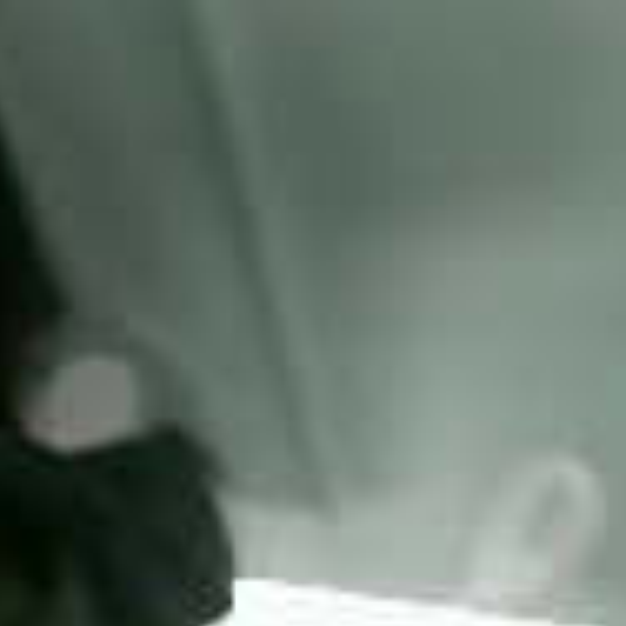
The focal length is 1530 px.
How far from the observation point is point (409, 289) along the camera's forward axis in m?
0.194

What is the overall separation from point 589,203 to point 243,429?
0.069 metres

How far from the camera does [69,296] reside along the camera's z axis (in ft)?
0.769

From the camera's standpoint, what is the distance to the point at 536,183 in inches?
6.98

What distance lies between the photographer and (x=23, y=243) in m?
0.236

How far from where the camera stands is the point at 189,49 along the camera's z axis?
0.202 meters

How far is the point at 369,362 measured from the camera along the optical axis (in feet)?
0.662

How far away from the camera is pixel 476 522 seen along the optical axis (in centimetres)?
20.0

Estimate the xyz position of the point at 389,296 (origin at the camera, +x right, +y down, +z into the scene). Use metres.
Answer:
(0.010, -0.002, 0.196)

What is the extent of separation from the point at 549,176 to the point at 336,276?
0.118 ft

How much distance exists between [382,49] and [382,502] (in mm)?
62

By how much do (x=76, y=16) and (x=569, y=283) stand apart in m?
0.079

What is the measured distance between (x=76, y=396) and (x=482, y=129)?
0.298 feet

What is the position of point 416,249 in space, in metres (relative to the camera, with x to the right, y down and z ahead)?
(0.013, -0.008, 0.191)

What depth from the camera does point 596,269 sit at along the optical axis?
17.6 cm

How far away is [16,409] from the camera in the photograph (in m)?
0.253

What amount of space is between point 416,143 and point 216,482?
0.226ft

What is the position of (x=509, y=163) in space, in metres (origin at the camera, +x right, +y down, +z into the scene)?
(0.023, -0.017, 0.179)
